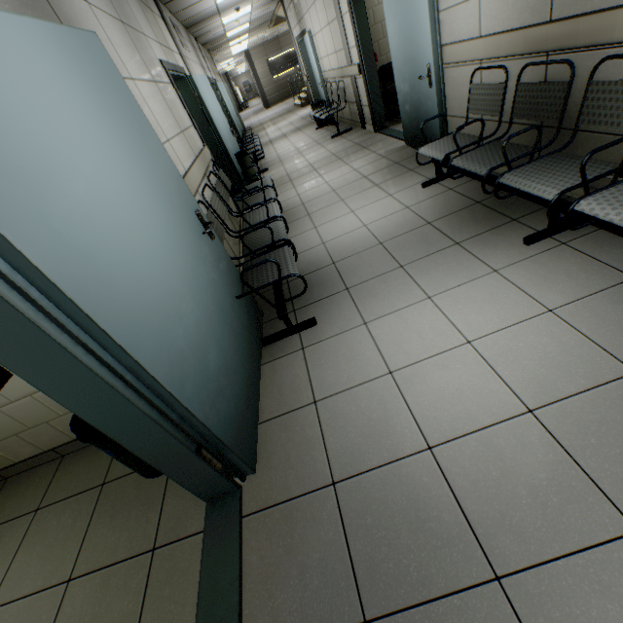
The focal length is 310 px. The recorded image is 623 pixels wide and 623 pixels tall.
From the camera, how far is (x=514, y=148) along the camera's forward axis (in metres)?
2.54

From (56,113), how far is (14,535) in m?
2.50

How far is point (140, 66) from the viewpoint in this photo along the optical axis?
297cm

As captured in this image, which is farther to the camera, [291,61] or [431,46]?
[291,61]

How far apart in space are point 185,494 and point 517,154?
333cm

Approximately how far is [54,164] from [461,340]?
6.87 ft

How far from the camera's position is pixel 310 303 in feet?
9.00

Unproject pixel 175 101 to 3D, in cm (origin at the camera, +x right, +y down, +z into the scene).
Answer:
(-166, -257, 381)

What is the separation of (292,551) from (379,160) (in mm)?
5159

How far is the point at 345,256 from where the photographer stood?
123 inches

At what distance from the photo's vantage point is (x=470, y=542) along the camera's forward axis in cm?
120

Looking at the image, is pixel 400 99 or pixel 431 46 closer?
pixel 431 46

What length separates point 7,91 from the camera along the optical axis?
0.98 meters

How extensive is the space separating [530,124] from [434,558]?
10.8ft

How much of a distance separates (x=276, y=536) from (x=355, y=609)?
44 cm

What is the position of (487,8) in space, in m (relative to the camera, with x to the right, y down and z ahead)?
(1.50, -2.59, 2.66)

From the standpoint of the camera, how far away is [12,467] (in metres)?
2.36

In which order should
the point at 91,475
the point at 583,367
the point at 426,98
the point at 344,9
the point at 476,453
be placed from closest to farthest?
the point at 476,453 < the point at 583,367 < the point at 91,475 < the point at 426,98 < the point at 344,9

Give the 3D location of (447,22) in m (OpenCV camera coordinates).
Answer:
(1.39, -2.95, 3.19)

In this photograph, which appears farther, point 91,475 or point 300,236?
point 300,236

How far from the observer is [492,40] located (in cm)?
267

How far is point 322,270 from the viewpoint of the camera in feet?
10.1

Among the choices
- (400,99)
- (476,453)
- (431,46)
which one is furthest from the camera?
(400,99)
